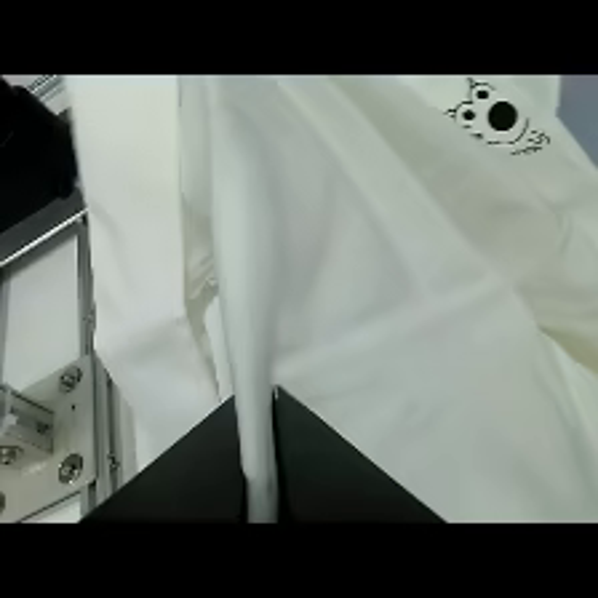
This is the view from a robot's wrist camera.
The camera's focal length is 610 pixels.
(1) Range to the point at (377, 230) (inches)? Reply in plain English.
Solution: From where the picture was taken, the point at (377, 230) is about 11.6 in away.
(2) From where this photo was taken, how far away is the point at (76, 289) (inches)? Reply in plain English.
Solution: From the lens, the point at (76, 289) is about 21.7 in away.
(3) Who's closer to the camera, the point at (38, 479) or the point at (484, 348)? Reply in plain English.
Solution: Between the point at (38, 479) and the point at (484, 348), the one closer to the camera is the point at (484, 348).
